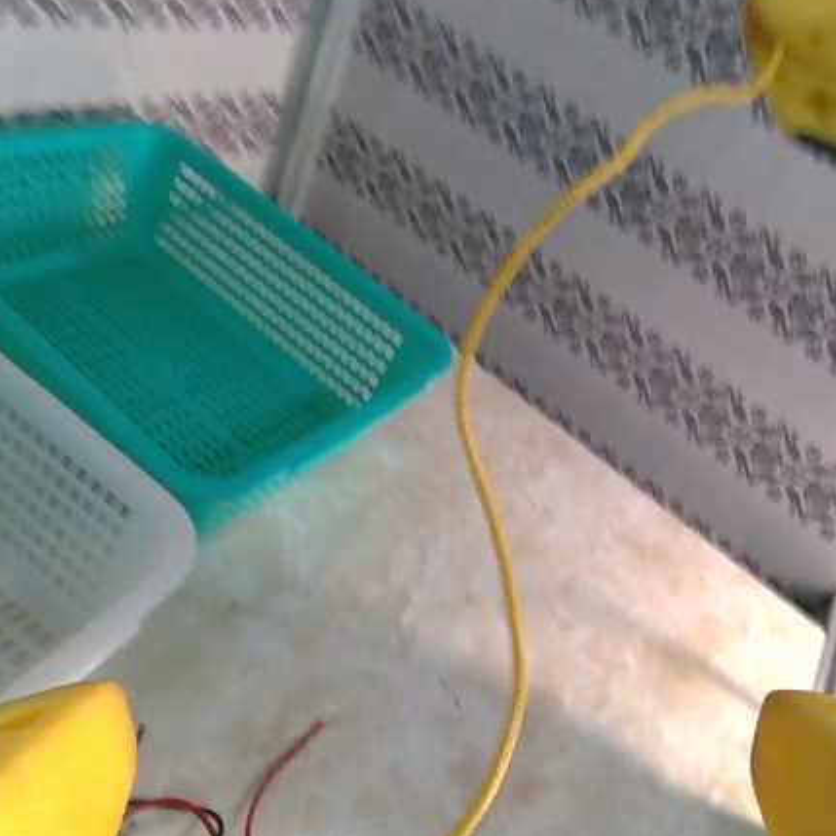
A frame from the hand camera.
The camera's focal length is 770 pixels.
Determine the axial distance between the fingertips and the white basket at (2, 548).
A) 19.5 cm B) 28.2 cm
B
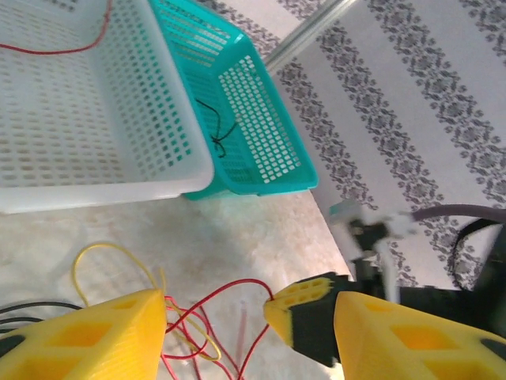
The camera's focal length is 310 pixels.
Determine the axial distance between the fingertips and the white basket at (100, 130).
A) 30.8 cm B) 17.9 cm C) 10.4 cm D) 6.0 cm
A
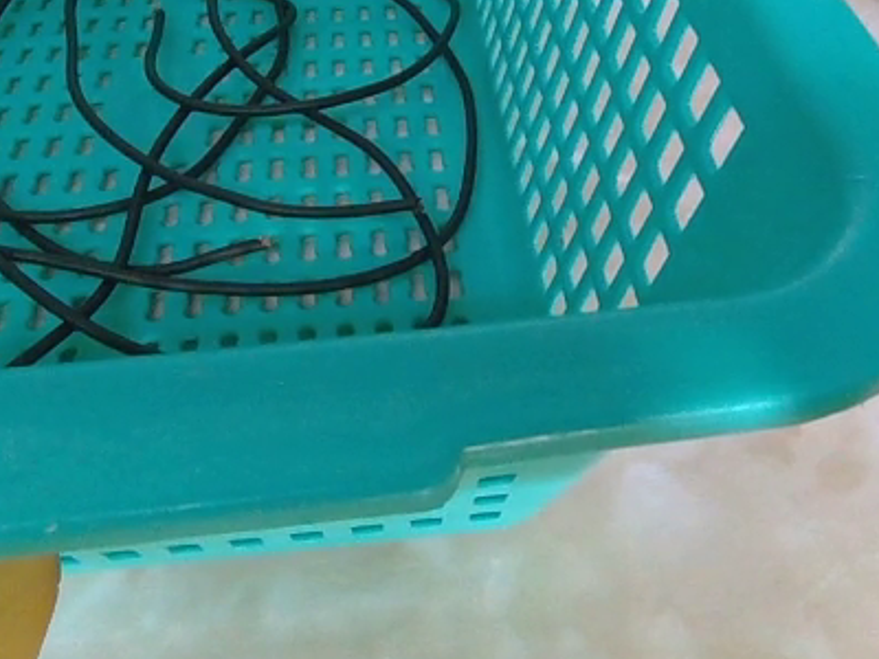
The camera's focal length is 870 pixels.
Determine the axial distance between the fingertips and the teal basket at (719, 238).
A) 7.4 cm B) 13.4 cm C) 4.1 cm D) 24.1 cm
C
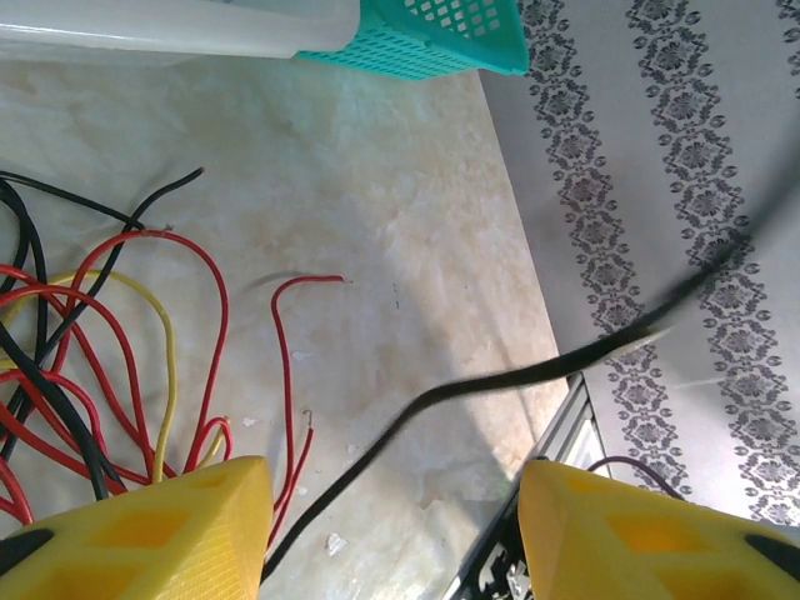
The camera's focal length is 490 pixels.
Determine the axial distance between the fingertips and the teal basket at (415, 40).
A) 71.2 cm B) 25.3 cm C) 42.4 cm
B
